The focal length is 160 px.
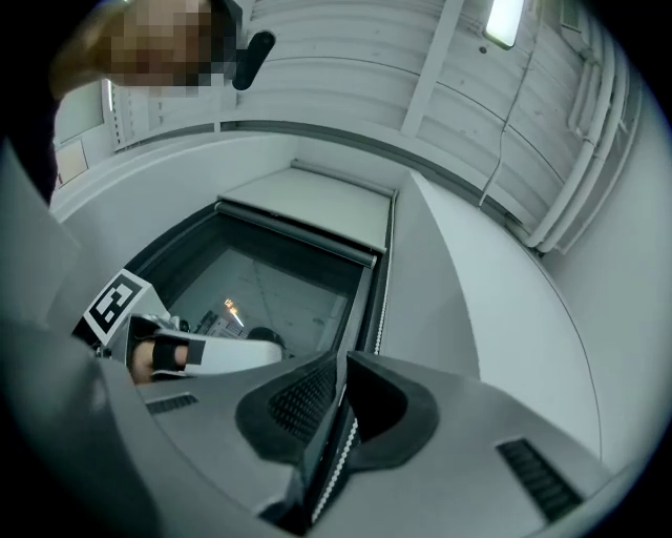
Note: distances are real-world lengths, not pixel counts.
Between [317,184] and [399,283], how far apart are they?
2.406 ft

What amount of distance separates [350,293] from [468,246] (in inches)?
12.32

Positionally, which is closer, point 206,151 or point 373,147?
point 206,151

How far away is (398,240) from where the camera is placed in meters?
0.54

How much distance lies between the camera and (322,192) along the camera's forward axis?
761 millimetres

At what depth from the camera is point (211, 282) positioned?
0.37 metres

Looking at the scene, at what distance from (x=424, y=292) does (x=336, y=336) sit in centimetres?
22.3

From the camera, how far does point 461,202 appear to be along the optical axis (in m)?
0.90

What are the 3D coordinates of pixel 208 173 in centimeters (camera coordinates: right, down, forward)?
(-51.5, -37.4, 48.0)

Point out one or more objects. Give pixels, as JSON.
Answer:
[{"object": "chain", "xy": [379, 333]}]

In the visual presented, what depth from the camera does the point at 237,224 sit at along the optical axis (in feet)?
1.79

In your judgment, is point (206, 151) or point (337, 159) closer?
point (206, 151)

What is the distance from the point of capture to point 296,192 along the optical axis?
698 millimetres

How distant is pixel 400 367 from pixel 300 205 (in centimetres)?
65.7

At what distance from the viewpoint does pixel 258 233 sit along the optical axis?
0.53 metres

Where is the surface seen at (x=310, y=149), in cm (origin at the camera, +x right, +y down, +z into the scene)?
(-18.0, -80.7, 93.9)

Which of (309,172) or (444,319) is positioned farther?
(309,172)

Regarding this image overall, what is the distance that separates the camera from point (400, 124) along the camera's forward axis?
88.0 cm
